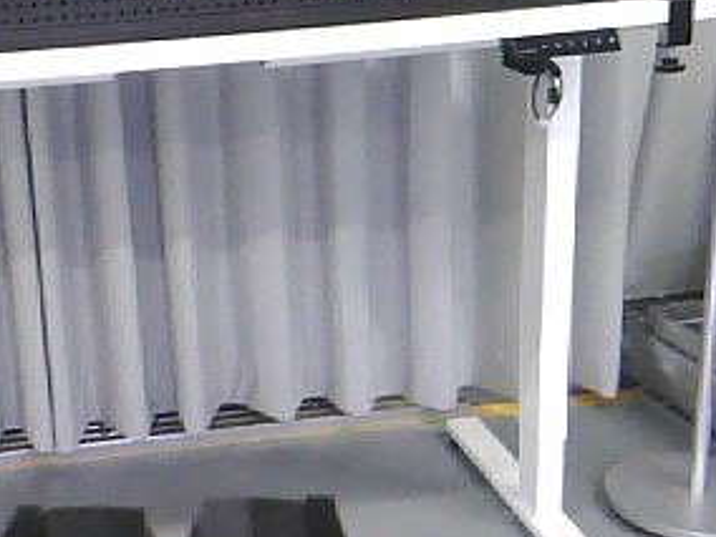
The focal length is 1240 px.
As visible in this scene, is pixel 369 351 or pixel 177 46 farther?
pixel 369 351

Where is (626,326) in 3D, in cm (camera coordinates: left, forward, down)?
(-50.4, 248.6, 11.1)

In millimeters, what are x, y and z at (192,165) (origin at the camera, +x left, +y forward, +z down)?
(281, 2116, -178)

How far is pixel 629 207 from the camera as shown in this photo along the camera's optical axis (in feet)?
7.75

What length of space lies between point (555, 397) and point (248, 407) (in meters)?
0.65

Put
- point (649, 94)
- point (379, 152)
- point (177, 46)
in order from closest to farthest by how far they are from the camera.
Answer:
point (177, 46) < point (379, 152) < point (649, 94)

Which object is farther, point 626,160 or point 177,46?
point 626,160

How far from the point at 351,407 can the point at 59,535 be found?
2.24 meters

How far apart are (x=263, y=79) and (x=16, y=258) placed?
518 mm

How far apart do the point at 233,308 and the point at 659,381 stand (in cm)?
80.7

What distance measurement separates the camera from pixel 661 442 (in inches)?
90.69

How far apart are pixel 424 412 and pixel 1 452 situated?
79.1 cm

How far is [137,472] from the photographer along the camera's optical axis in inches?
84.96

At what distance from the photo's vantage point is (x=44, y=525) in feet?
0.36

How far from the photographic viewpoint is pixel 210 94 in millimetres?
2106

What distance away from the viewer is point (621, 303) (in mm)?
2403

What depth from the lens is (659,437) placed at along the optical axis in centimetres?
231.4

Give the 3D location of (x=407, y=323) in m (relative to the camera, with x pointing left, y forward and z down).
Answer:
(-0.090, 2.353, 0.104)

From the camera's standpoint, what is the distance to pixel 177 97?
2057mm

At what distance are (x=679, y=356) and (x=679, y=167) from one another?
424mm

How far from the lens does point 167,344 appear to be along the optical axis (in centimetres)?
222.4

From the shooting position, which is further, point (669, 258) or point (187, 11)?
point (669, 258)

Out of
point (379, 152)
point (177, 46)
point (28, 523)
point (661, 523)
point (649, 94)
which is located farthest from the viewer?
point (649, 94)
